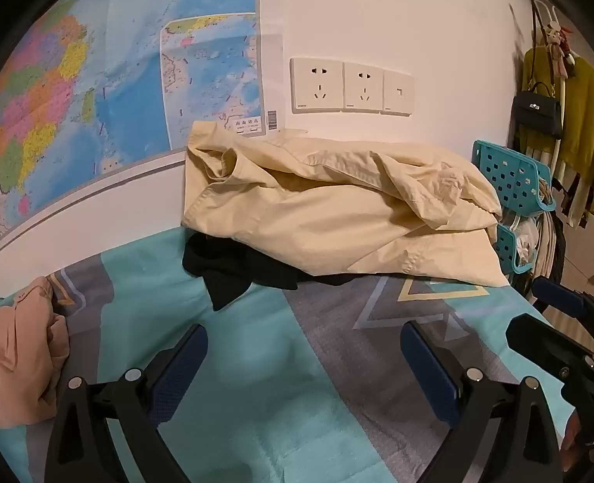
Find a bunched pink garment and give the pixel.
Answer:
[22, 359]

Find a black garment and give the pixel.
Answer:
(232, 270)

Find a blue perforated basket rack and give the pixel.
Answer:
[511,177]

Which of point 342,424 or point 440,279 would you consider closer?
point 342,424

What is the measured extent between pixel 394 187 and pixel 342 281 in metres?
0.13

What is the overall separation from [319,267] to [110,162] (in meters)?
0.36

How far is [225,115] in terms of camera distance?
1.093ft

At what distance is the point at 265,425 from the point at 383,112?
512 millimetres

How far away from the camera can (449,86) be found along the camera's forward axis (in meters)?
0.41

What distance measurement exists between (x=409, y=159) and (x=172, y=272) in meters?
0.36

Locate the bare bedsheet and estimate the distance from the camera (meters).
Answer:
[262,398], 0.171 meters

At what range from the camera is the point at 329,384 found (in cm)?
18.0

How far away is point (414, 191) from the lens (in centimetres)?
22.4

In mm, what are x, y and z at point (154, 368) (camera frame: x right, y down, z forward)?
(-53, 45, 68)

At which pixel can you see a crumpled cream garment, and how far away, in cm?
[332, 207], 23.8 cm

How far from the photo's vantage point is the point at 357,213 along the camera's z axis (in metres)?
0.24

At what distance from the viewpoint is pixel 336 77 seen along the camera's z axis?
0.34 m

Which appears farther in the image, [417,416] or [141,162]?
[141,162]

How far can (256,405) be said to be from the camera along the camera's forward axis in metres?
0.17

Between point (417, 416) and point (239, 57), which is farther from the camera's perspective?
point (239, 57)

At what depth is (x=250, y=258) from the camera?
27.8 cm

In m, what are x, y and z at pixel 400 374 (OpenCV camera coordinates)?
(0.095, 0.120, 0.179)
